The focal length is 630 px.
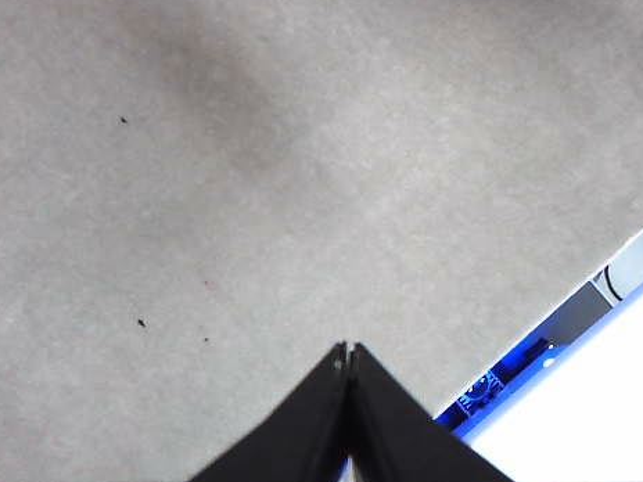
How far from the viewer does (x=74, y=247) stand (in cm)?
37.9

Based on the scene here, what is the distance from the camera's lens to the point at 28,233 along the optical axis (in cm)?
38.0

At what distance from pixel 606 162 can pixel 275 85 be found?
0.688 ft

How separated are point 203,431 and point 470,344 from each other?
0.163m

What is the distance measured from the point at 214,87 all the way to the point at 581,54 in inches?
9.07

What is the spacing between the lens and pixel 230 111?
388 mm

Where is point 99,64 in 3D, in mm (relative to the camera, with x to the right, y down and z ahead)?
(-136, -108, 392)

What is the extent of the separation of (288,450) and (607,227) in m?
0.342

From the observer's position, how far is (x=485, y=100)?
1.272ft

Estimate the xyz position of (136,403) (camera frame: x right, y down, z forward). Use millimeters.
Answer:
(-106, 94, 368)

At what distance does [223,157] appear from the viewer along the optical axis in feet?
1.263

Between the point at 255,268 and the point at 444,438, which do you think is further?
the point at 255,268

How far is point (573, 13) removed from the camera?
1.291ft

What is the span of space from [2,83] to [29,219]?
8.6 centimetres

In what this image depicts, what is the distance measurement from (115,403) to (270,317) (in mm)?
100

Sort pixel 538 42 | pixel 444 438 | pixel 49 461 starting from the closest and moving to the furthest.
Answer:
pixel 444 438 → pixel 49 461 → pixel 538 42

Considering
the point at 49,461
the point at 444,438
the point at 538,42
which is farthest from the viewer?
the point at 538,42

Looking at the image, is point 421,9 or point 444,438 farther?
point 421,9

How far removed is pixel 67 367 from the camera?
0.371 metres

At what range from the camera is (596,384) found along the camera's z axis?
373mm

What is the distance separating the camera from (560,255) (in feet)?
1.231

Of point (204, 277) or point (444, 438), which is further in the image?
point (204, 277)

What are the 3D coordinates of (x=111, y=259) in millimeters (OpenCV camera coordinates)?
(-124, 11, 378)
